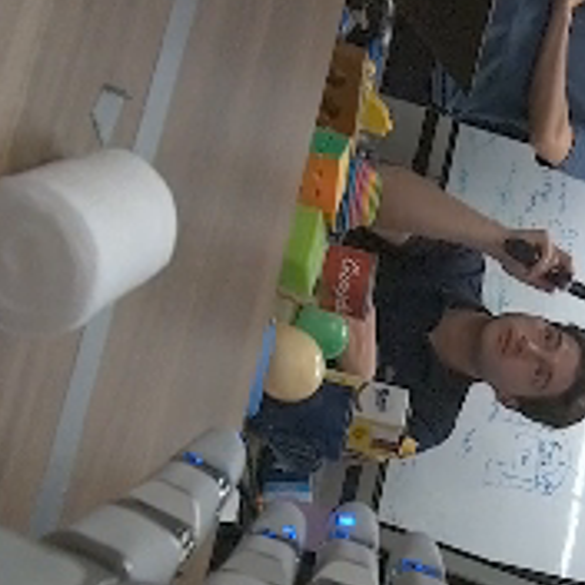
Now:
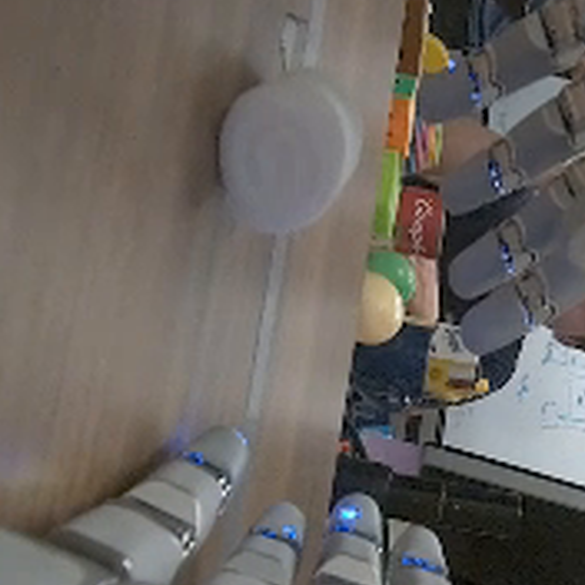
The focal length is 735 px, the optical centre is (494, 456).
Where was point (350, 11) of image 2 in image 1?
[228, 78]
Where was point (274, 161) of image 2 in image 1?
[23, 258]
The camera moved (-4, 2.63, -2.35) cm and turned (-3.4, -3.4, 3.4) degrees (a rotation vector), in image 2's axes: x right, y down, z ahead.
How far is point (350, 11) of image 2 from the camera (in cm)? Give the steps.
In image 1: (228, 78)
Lens distortion: small, but non-square pixels can throw off triangulation
Depth by eye ~ 34.5 cm
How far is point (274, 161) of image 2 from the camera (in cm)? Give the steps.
In image 1: (23, 258)
Lens distortion: small, but non-square pixels can throw off triangulation
Depth by eye ~ 18.9 cm
